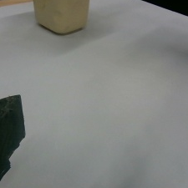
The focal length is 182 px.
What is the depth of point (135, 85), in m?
0.257
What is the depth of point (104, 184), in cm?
15.4
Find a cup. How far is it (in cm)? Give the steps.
Position in the image: (61, 15)
Endpoints: (35, 15), (87, 15)
Apparent span = 87 - 35 = 52 px
Real span ~ 9.6 cm
Distance from the camera = focal length * real span / apparent span = 182 * 9.6 / 52 = 33.6 cm
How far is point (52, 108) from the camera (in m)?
0.206
